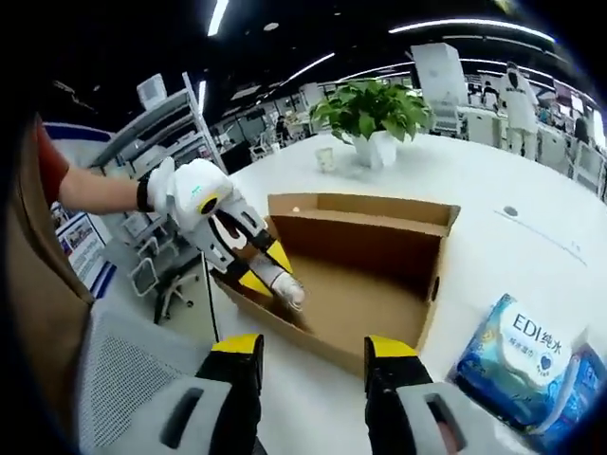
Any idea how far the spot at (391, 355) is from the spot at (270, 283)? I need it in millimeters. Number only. 175
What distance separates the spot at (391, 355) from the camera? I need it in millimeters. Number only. 79
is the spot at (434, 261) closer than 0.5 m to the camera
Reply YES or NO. YES
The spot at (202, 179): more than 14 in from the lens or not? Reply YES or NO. NO
